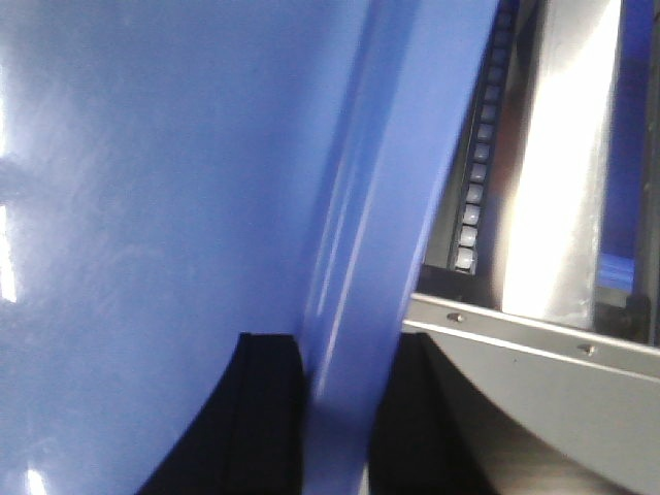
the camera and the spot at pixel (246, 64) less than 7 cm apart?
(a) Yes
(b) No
b

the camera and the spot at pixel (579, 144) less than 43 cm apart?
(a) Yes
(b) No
a

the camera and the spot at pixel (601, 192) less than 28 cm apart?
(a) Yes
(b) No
a

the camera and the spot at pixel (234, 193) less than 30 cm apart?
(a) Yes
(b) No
a

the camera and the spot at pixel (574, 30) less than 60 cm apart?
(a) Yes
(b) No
a

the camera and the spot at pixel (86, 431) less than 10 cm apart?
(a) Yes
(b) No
b

